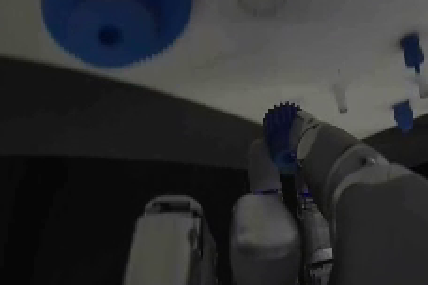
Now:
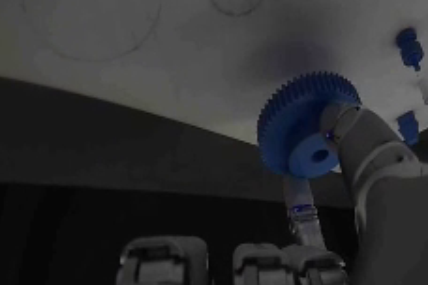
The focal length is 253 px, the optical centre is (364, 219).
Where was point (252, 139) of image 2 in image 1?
[257, 119]
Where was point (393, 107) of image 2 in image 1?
[390, 97]
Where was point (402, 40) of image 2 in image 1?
[406, 43]
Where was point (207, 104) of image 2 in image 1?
[220, 86]
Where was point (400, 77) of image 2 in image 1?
[401, 73]
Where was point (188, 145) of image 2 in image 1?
[195, 121]
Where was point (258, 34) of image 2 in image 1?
[276, 30]
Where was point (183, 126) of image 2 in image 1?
[193, 104]
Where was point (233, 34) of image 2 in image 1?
[253, 29]
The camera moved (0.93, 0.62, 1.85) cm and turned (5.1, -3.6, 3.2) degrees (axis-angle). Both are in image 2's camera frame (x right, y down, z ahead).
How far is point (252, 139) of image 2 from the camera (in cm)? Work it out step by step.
Match in image 1: (257, 119)
Lens distortion: too large to triangulate
Depth by eye ≈ 18.9 cm
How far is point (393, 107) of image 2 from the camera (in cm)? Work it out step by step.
Match in image 1: (390, 97)
Lens distortion: too large to triangulate
Depth by eye ≈ 22.1 cm
